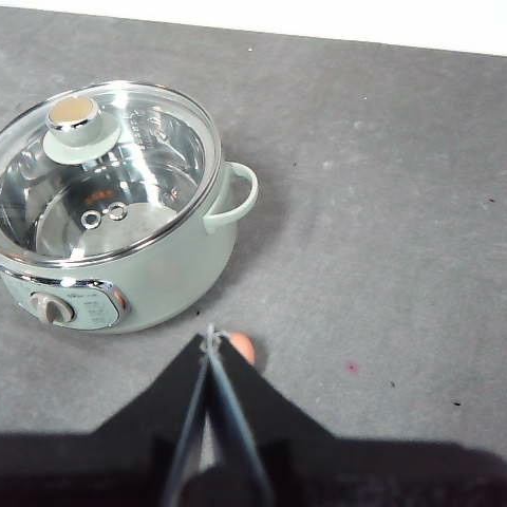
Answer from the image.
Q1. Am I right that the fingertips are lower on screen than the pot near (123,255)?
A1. yes

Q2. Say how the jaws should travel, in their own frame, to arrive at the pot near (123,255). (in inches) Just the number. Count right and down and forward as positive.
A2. [-2.8, 2.6, 9.3]

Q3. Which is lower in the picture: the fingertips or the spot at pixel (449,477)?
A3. the spot at pixel (449,477)

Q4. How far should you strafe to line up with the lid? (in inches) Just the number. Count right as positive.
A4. -5.0

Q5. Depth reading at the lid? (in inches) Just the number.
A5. 20.4

